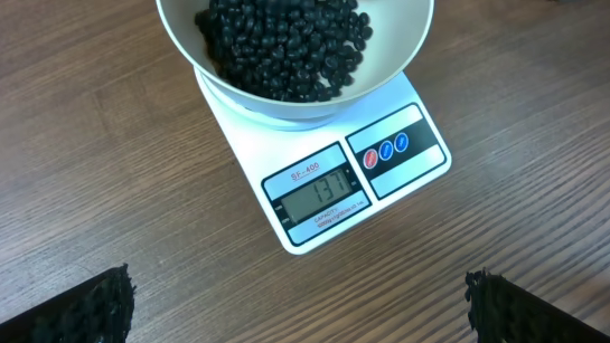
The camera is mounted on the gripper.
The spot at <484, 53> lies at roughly 333 mm from the camera.
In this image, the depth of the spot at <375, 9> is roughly 275 mm.
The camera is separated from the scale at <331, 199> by 273 mm.
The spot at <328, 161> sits 276 mm from the camera.
